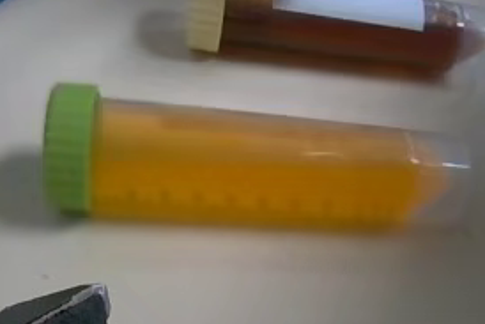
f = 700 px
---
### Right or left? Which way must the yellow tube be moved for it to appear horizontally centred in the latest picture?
right

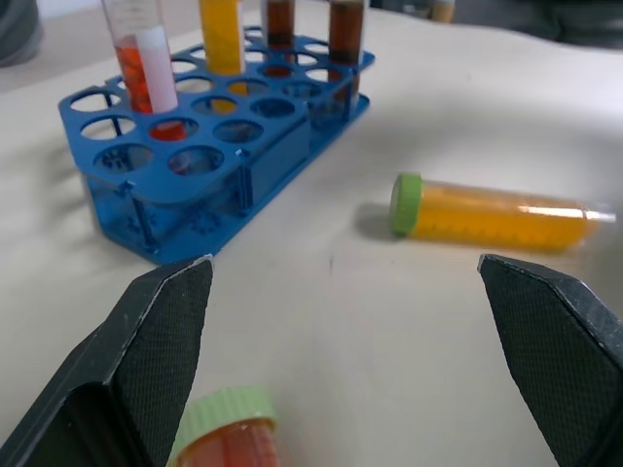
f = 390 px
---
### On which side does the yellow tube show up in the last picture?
right

